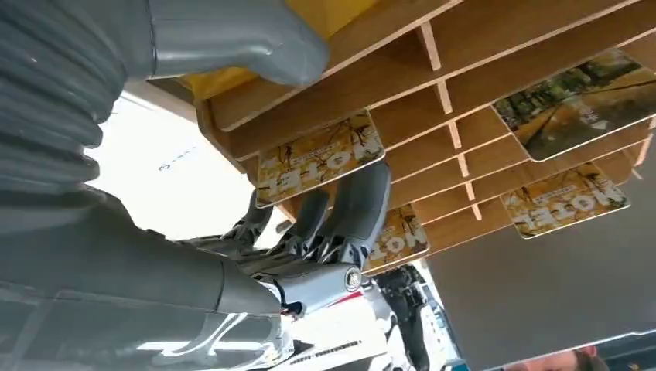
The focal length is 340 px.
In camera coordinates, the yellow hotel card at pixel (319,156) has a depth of 14.2 centimetres.
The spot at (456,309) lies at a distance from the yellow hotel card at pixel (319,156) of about 25.1 centimetres.
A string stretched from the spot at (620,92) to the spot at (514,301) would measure 22.2 centimetres.
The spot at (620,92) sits 13.5 centimetres from the camera.
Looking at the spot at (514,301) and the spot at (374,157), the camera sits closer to the spot at (374,157).
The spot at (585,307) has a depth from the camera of 27.3 centimetres.
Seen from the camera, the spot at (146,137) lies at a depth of 21.2 centimetres.
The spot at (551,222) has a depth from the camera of 18.7 centimetres.
